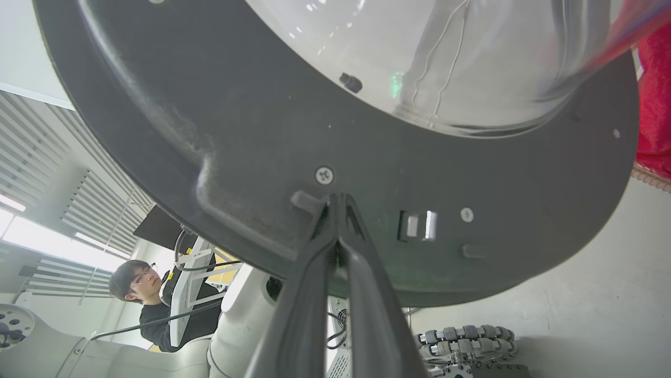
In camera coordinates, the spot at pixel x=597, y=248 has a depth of 16.9 in.
